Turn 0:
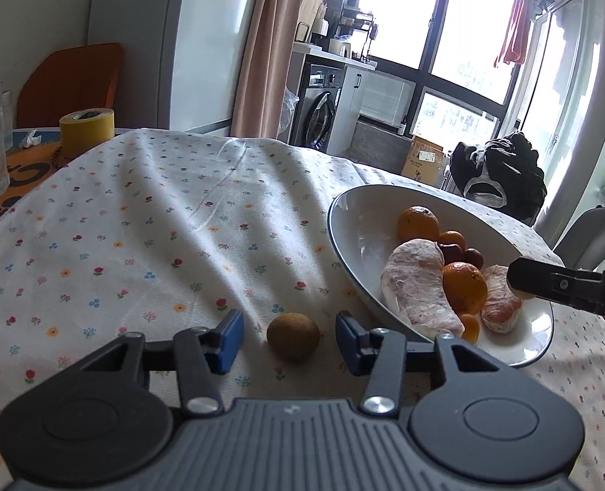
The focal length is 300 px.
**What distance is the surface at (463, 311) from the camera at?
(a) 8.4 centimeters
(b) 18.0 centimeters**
(b) 18.0 centimeters

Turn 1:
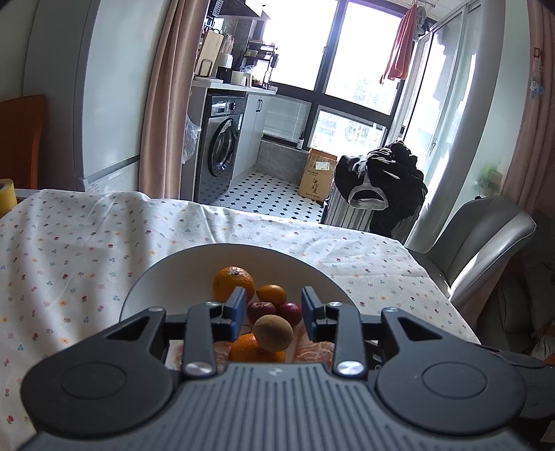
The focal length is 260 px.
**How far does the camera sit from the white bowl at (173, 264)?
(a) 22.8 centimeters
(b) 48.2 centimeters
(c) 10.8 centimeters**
(a) 22.8 centimeters

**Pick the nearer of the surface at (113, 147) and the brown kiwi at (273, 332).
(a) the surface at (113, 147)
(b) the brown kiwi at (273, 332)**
(b) the brown kiwi at (273, 332)

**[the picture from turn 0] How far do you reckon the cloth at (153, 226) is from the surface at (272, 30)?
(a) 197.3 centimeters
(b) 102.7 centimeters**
(b) 102.7 centimeters

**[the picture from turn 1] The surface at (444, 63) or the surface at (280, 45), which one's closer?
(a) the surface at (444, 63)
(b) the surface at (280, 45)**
(a) the surface at (444, 63)

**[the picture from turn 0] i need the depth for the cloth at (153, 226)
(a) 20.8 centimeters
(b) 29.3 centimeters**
(a) 20.8 centimeters

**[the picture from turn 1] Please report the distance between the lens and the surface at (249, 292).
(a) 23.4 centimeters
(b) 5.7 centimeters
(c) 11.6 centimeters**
(a) 23.4 centimeters

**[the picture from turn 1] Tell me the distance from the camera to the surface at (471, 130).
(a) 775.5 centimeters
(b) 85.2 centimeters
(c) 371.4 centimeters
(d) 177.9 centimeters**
(b) 85.2 centimeters

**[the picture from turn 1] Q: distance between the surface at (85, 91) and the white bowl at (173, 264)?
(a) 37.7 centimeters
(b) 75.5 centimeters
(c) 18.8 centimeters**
(b) 75.5 centimeters

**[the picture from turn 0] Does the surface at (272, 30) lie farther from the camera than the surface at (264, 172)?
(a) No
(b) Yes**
(b) Yes

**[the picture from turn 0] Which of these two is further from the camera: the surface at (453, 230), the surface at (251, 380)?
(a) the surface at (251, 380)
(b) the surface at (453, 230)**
(b) the surface at (453, 230)

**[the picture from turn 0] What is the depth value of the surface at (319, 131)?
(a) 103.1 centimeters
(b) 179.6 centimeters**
(b) 179.6 centimeters

